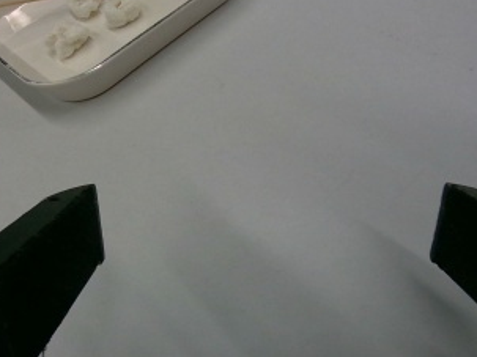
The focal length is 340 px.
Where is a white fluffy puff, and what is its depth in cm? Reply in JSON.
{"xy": [122, 10], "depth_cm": 20.5}
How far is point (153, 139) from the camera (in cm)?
15.5
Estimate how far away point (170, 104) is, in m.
0.166
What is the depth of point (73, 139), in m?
0.163
